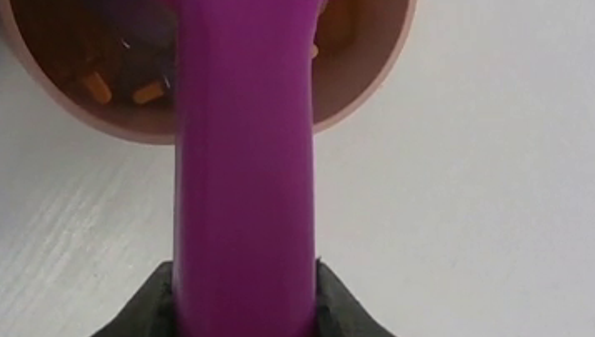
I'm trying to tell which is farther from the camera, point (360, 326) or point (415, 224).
point (415, 224)
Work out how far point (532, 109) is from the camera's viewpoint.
278 millimetres
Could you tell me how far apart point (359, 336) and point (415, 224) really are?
164 millimetres
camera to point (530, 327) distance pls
311 millimetres
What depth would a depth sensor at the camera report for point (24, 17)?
157 millimetres
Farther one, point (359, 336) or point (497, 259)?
point (497, 259)
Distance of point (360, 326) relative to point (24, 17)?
103 millimetres
